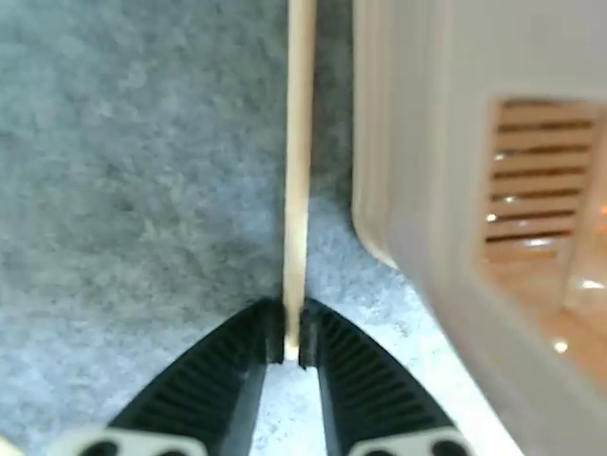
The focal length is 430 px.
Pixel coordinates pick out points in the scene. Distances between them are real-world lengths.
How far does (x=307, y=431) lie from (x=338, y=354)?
0.05m

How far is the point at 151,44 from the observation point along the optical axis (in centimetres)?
8.8

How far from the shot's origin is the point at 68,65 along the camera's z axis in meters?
0.09

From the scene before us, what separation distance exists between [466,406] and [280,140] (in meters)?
0.10

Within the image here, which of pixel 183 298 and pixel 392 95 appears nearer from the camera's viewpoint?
pixel 392 95

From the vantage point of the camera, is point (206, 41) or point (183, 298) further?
point (183, 298)

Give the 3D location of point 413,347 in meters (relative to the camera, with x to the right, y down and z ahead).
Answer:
(0.029, 0.035, 0.126)

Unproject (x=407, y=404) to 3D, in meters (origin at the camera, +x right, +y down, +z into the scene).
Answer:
(0.019, 0.035, 0.086)

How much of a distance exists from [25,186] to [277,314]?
6.4 centimetres

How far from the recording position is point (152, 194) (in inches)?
3.90

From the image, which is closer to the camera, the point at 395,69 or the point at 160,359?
the point at 395,69

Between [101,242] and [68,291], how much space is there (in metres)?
0.02

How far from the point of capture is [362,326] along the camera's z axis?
4.79 inches

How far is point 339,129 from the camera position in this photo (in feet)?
0.33

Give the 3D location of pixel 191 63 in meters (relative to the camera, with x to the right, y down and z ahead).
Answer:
(-0.026, -0.035, 0.091)

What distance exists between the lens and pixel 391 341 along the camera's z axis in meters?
0.12

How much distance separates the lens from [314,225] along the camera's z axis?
0.11 m

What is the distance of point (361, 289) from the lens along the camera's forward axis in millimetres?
117

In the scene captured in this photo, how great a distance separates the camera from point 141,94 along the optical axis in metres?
0.09

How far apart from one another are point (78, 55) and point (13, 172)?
0.096ft

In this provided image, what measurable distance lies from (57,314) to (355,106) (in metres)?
0.09
